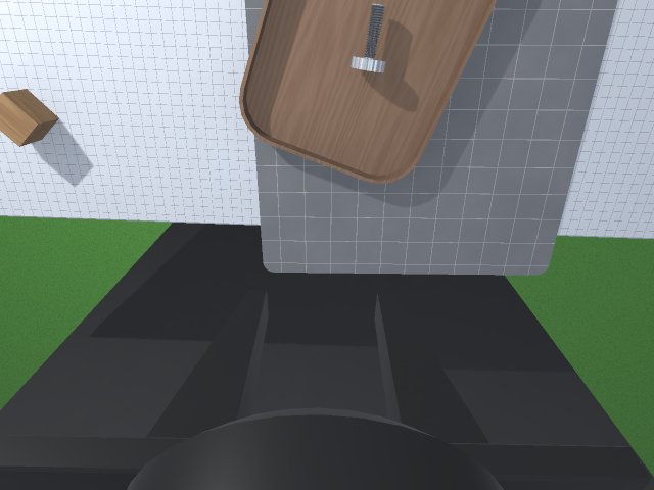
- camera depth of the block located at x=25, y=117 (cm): 37
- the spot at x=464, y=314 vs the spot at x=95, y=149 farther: spot at x=464, y=314
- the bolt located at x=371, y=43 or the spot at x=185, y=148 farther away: spot at x=185, y=148
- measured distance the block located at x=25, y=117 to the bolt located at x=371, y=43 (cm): 31
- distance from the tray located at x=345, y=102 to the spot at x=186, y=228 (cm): 96
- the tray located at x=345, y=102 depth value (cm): 39
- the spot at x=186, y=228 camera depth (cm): 124
